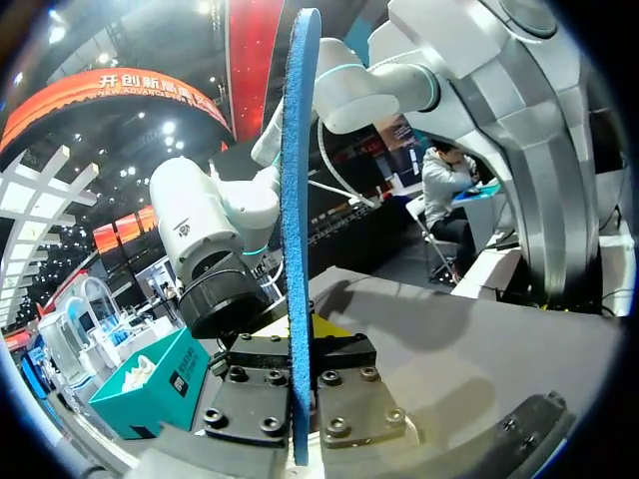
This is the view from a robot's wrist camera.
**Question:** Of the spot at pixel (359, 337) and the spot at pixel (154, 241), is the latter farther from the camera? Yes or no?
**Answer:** yes

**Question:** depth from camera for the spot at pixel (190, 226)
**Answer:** 0.20 meters

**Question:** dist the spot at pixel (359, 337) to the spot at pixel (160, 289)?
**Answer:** 6.21 meters

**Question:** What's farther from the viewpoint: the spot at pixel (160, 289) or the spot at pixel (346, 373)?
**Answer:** the spot at pixel (160, 289)

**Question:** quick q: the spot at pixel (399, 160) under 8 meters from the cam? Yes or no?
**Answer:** yes

